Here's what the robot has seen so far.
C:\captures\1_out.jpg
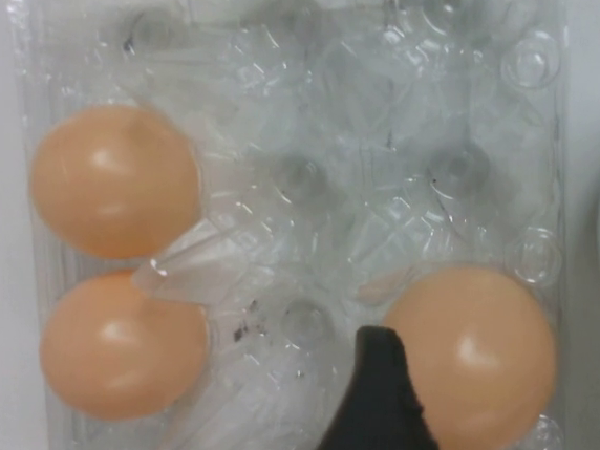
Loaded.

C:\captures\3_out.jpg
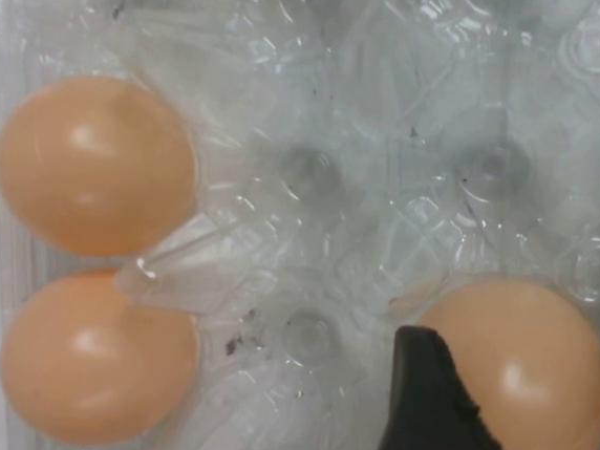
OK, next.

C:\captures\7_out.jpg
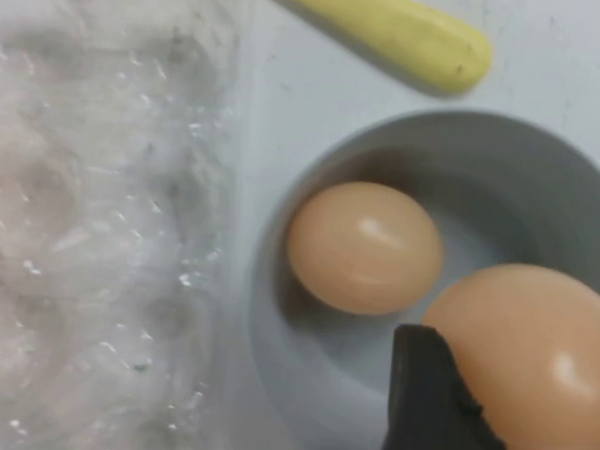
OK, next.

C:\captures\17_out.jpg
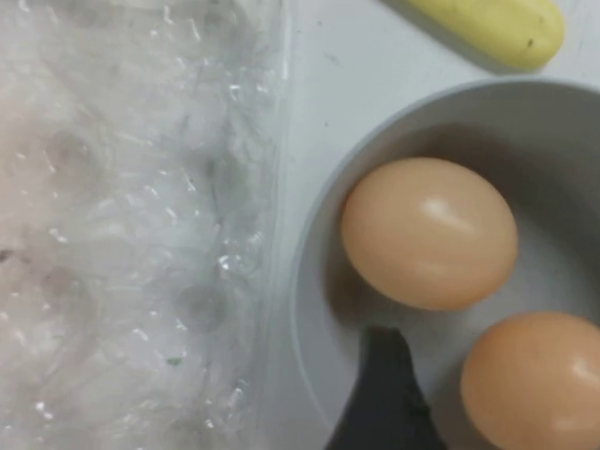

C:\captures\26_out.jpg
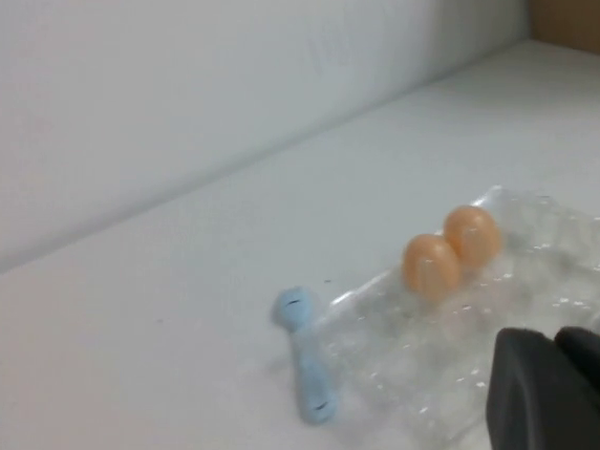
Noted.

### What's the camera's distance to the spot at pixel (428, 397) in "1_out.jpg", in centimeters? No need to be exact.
15 cm

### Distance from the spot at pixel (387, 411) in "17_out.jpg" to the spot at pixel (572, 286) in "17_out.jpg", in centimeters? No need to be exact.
14 cm

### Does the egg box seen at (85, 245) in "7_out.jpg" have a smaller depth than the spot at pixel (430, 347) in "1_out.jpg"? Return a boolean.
False

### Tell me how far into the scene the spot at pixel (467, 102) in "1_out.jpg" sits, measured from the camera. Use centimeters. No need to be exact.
20 cm

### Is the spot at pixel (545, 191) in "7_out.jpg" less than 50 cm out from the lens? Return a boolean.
True

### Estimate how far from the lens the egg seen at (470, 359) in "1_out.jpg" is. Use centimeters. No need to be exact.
15 cm

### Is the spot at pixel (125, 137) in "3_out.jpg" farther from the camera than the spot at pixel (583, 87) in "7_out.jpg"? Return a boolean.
False

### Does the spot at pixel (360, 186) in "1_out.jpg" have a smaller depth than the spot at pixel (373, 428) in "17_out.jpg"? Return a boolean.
False

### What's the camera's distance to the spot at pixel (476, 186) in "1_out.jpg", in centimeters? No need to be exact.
20 cm

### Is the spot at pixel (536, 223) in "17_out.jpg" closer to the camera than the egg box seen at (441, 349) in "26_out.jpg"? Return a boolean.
True

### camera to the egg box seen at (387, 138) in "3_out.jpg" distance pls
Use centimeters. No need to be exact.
16 cm

